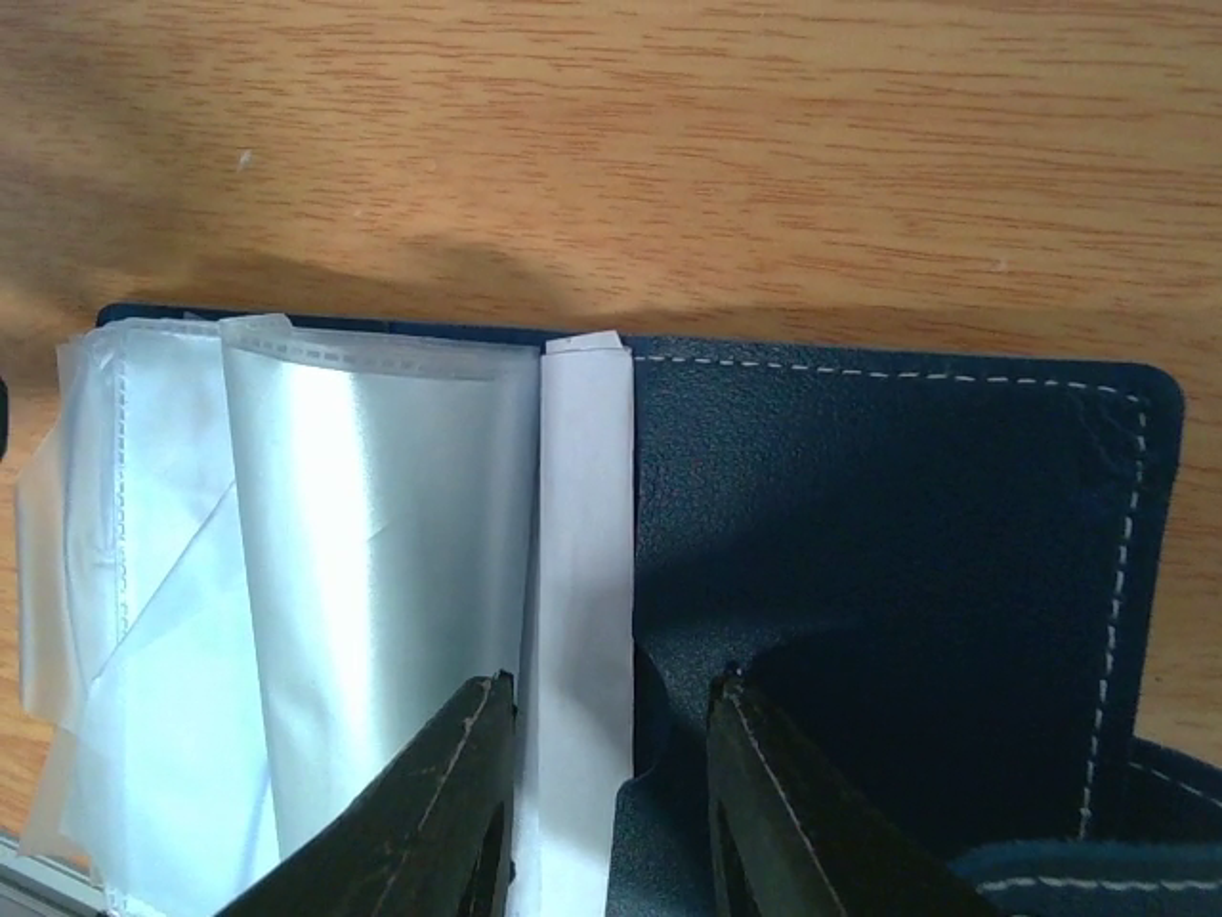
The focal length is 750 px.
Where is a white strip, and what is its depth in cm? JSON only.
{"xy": [583, 533], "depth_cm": 10.0}
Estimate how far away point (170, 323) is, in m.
0.107
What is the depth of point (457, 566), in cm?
9.6
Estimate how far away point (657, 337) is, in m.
0.100
